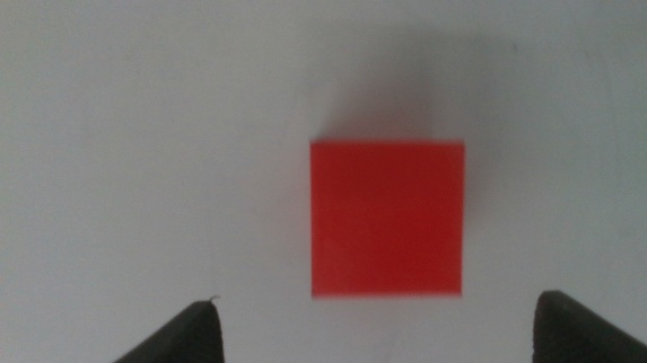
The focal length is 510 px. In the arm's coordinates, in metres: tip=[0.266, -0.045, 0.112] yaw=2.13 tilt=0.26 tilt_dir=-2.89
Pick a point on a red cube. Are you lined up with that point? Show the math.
Red cube: at (387, 218)
Spot straight below the gripper: (366, 275)
Offset right in the picture ≈ 0.008 m
Offset up in the picture ≈ 0.018 m
Picture right, in the arm's axes = (cos(yaw), sin(yaw)) = (cos(2.13), sin(2.13)) = (-0.531, 0.848)
Picture up, in the arm's axes = (-sin(yaw), cos(yaw)) = (-0.848, -0.531)
Move = offset right · picture right + offset up · picture up = 0.008 · (-0.531, 0.848) + 0.018 · (-0.848, -0.531) = (-0.020, -0.003) m
Goal = tip + move = (0.266, -0.045) + (-0.020, -0.003) = (0.246, -0.048) m
Length of the move = √((-0.020)² + (-0.003)²) = 0.02022 m
Lined up (within 0.02 m)? 0.02022 ≥ 0.02, so no
